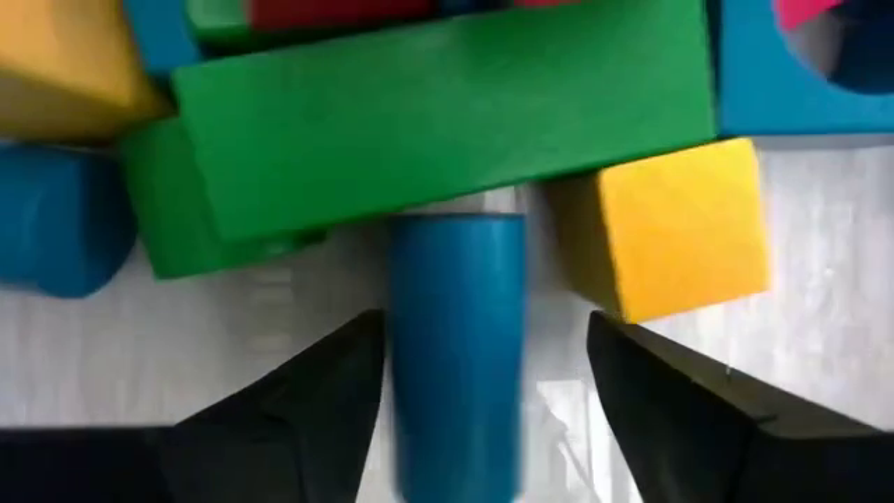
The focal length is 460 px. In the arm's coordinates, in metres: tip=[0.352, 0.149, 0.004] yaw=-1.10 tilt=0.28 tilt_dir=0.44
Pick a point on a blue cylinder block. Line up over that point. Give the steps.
Blue cylinder block: pixel (454, 336)
Spot straight below the gripper: (490, 328)
Gap right in the picture ≈ -0.009 m
Gap up in the picture ≈ 0.005 m
Picture right, in the arm's axes = (cos(yaw), sin(yaw)) = (cos(-1.10), sin(-1.10)) = (0.454, -0.891)
Picture up, in the arm's axes = (-sin(yaw), cos(yaw)) = (0.891, 0.454)
Move = gap right × picture right + gap up × picture up = -0.009 × (0.454, -0.891) + 0.005 × (0.891, 0.454) = (0.000, 0.010) m
Target = tip + move = (0.352, 0.149) + (0.000, 0.010) = (0.352, 0.159) m
Length of the move = √(0.000² + 0.010²) = 0.010 m
Lined up to begin with (within 0.02 m)? 0.010 < 0.02, so yes
